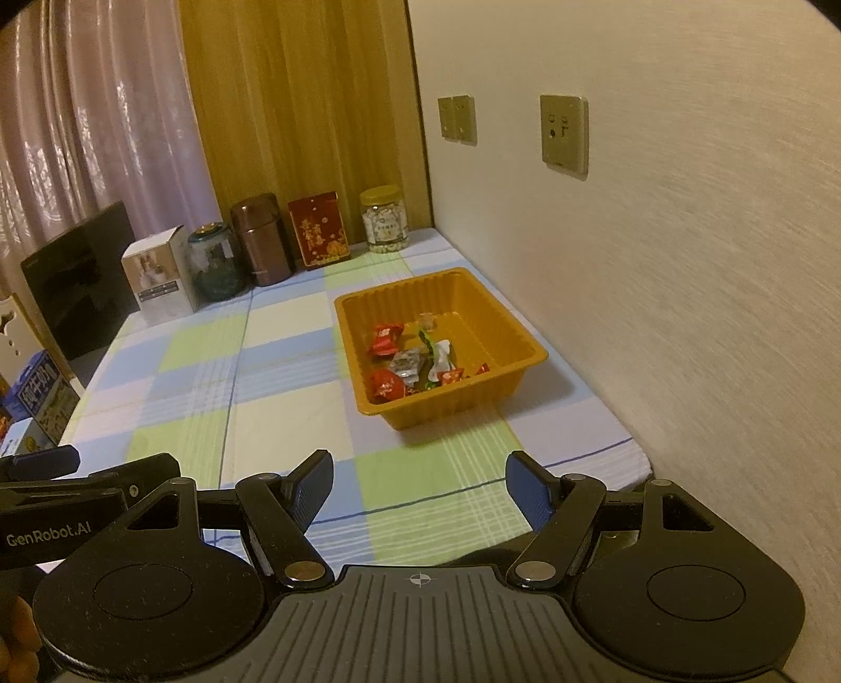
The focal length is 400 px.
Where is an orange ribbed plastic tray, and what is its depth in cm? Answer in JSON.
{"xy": [483, 333], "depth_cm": 54.7}
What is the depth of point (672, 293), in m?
0.287
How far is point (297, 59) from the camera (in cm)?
63.3
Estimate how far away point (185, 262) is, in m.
0.740
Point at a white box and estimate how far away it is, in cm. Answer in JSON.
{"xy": [156, 264], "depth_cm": 68.5}
